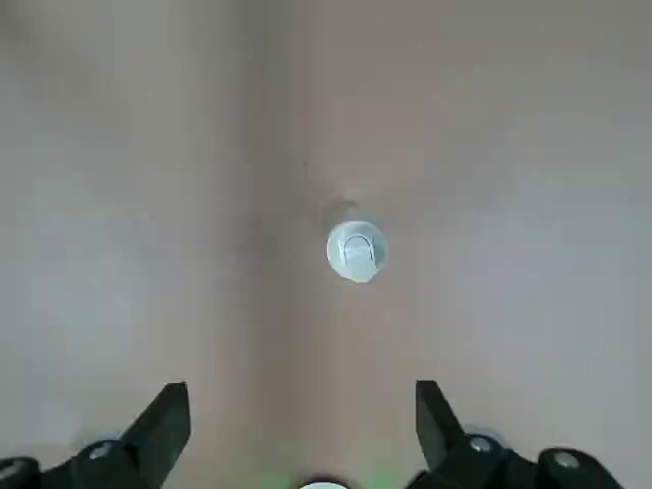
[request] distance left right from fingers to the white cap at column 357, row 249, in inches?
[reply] For the white cap at column 357, row 249: 1.4 inches right.
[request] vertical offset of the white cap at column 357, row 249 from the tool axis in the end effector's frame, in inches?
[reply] Roughly 1.1 inches up.
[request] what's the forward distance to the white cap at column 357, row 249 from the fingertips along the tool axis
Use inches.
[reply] About 8.5 inches, forward only.
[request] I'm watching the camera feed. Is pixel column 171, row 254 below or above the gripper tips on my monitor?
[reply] Pixel column 171, row 254 appears above the gripper tips in the photo.
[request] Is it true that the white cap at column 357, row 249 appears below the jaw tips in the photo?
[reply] No.
